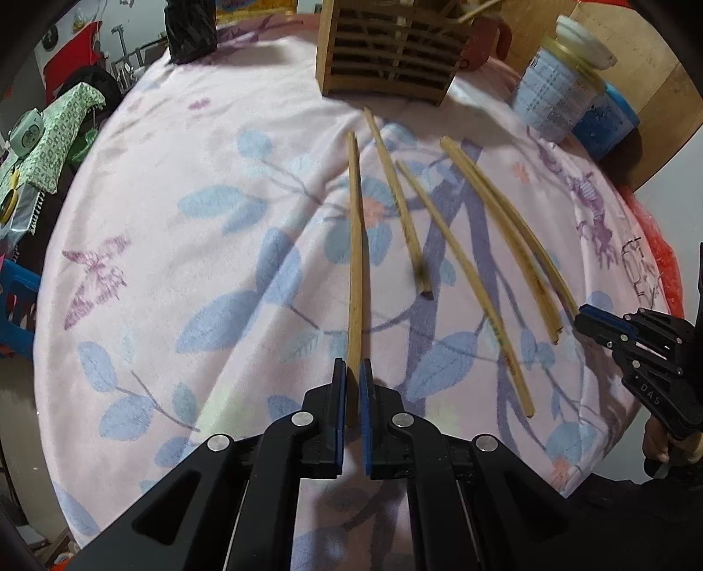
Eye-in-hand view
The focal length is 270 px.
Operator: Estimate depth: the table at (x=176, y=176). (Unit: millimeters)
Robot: About 154 millimetres.
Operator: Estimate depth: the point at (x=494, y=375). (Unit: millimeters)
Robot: About 147 millimetres.
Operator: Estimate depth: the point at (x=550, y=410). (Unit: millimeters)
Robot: About 145 millimetres.
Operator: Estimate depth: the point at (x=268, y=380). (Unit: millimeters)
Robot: About 124 millimetres.
